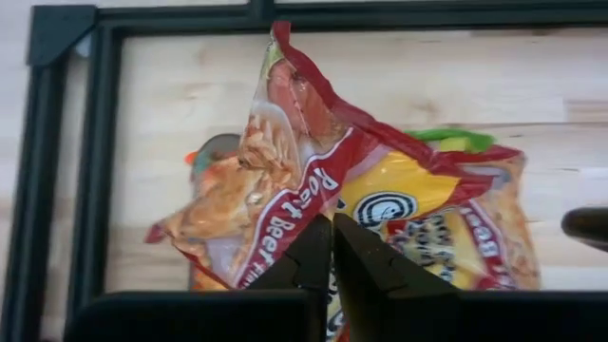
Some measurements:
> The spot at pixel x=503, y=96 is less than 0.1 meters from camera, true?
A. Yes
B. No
B. No
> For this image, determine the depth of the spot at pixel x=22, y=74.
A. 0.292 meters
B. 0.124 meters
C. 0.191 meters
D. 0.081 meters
A. 0.292 meters
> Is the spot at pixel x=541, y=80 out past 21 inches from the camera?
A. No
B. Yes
A. No
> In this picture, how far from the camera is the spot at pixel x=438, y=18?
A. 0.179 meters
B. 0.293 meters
B. 0.293 meters
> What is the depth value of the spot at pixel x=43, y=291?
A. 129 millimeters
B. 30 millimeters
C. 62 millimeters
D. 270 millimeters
D. 270 millimeters
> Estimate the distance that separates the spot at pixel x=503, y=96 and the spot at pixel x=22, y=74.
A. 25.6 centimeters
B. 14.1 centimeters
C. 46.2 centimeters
C. 46.2 centimeters
